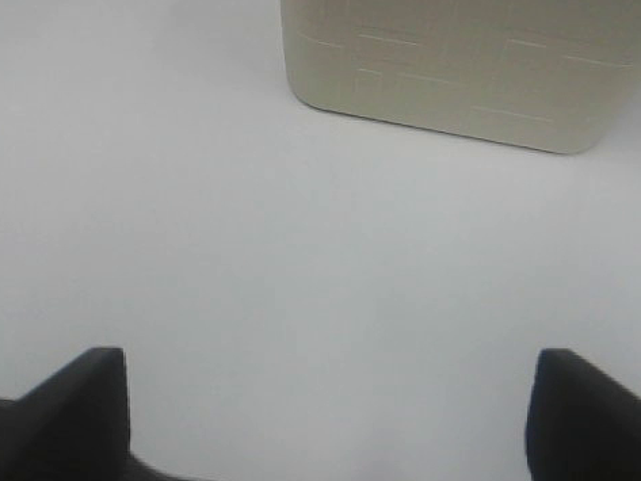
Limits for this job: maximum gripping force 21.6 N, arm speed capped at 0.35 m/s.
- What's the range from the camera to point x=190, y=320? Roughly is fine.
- Around 15 inches.
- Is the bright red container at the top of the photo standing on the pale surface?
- The container at the top is beige rather than red, and it does appear to be resting on the pale surface.
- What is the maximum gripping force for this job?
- 21.6 N
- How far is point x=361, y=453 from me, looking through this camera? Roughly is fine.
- Around 14 inches.
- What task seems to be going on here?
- The gripper may be about to handle or put something in the container, but the photo doesn't make the exact task clear.
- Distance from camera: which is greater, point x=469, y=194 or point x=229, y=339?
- Point x=469, y=194.
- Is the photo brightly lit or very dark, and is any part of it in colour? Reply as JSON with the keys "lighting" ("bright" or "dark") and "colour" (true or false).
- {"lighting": "bright", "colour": true}
